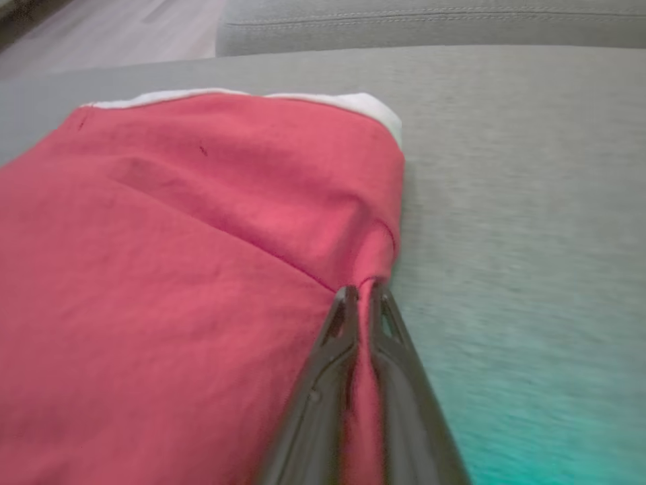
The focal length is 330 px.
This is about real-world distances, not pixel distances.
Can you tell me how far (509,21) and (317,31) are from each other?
0.20 meters

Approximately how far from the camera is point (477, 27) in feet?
1.09

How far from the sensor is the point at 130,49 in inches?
55.89

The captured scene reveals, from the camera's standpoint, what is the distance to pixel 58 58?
60.91 inches

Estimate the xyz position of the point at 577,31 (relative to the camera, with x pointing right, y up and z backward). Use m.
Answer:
(0.250, 0.209, -0.309)

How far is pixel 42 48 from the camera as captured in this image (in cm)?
167.2

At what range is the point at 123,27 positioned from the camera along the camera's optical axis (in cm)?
160.5

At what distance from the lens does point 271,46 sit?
1.341ft

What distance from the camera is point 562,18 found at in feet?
1.02

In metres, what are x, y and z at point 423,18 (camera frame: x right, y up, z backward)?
(0.104, 0.232, -0.349)

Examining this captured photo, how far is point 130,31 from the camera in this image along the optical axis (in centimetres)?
154.7

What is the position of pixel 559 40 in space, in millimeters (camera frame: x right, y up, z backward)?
(234, 202, -315)

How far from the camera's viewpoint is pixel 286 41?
15.81 inches
